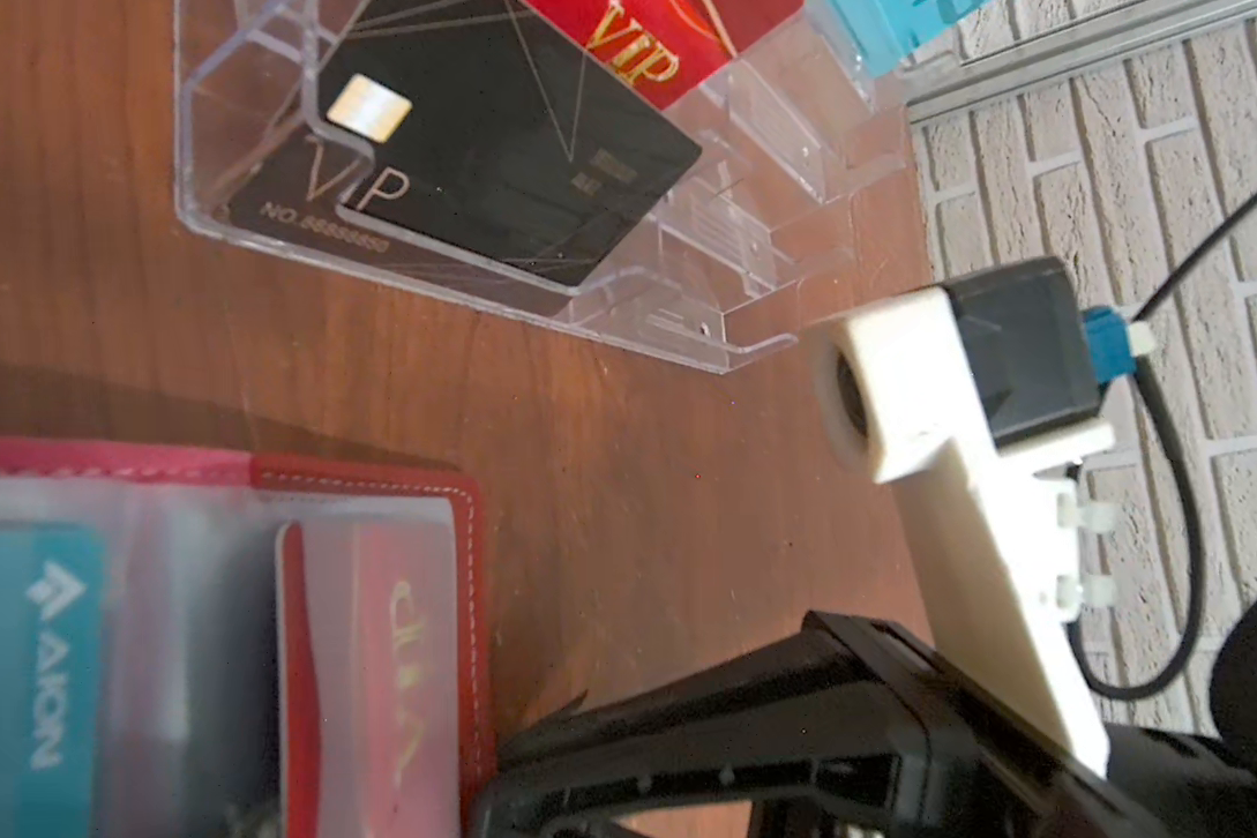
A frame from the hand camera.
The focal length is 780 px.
Question: need width of the black card at <529, 158>
[inches] Tell me briefly.
Answer: Somewhere near 1.7 inches.

